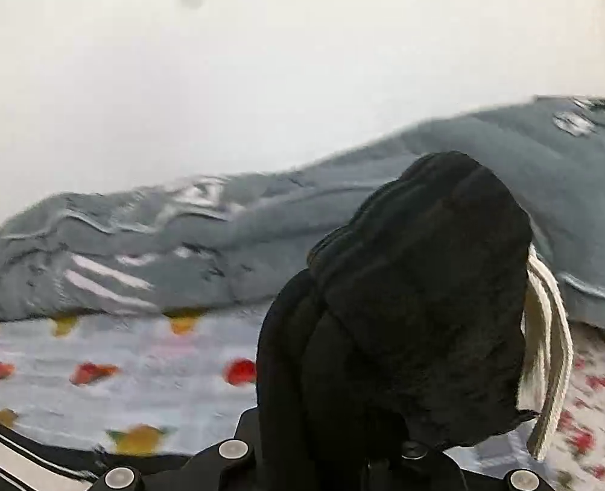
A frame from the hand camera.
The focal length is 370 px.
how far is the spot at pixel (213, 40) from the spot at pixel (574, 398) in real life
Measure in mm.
852
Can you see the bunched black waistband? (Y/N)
Y
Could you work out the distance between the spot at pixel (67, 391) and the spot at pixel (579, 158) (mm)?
764
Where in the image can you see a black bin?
black bin not visible
